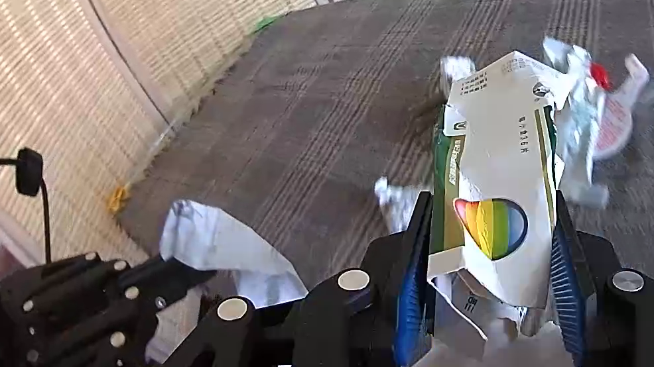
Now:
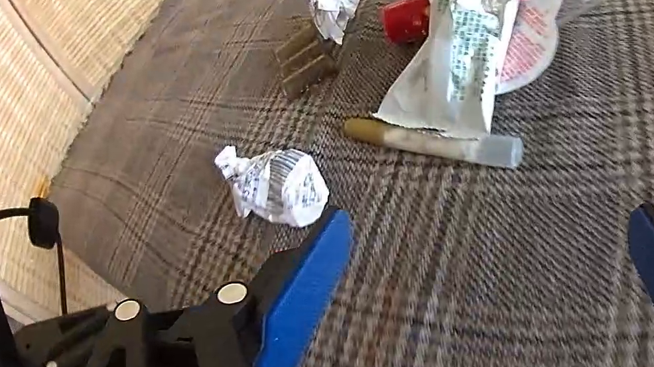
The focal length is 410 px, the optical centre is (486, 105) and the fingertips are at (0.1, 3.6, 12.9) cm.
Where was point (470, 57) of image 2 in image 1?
[579, 135]
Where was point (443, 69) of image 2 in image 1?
[562, 141]
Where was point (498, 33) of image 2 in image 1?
[596, 119]
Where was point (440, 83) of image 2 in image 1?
[560, 151]
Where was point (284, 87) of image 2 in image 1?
[421, 137]
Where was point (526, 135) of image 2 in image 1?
[611, 187]
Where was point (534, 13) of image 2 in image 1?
[616, 105]
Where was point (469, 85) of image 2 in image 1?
[578, 153]
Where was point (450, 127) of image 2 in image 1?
[564, 179]
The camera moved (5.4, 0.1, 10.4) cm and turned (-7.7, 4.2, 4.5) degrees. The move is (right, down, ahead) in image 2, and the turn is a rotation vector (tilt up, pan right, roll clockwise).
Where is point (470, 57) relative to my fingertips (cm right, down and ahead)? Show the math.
In image 1: (579, 135)
Lens distortion: small
With the camera's turn undone = (579, 135) rotated by (7.7, -4.2, -4.5) degrees = (548, 74)
Parallax in x = 548 − 470 = 78 px
Pixels from centre = 548 − 486 = 62 px
Depth = (focal length × move right − pixels from centre × move ahead) ÷ parallax = (410 × 5.4 − 62 × 10.4) ÷ 78 = (2214 − 644.8) ÷ 78 = 1569.2 ÷ 78 = 20.1 cm
Right of the camera = (x − centre x) × depth ÷ focal length = (470 − 486) × 20.1 ÷ 410 = -0.8 cm
Down from the camera = (y − centre y) × depth ÷ focal length = (57 − 105) × 20.1 ÷ 410 = -2.4 cm
Offset = (right, down, depth) − fingertips = (-0.8, -2.4, 20.1) − (0.1, 3.6, 12.9) = (-0.9, -6.0, 7.2) cm
Between the fingers? no
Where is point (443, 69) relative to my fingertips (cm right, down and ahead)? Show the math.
In image 1: (562, 141)
Lens distortion: small
With the camera's turn undone = (562, 141) rotated by (7.7, -4.2, -4.5) degrees = (532, 81)
Parallax in x = 532 − 443 = 89 px
Pixels from centre = 532 − 486 = 46 px
Depth = (focal length × move right − pixels from centre × move ahead) ÷ parallax = (410 × 5.4 − 46 × 10.4) ÷ 89 = (2214 − 478.4) ÷ 89 = 1735.6 ÷ 89 = 19.5 cm
Right of the camera = (x − centre x) × depth ÷ focal length = (443 − 486) × 19.5 ÷ 410 = -2.0 cm
Down from the camera = (y − centre y) × depth ÷ focal length = (69 − 105) × 19.5 ÷ 410 = -1.7 cm
Offset = (right, down, depth) − fingertips = (-2.0, -1.7, 19.5) − (0.1, 3.6, 12.9) = (-2.1, -5.3, 6.6) cm
Between the fingers? no
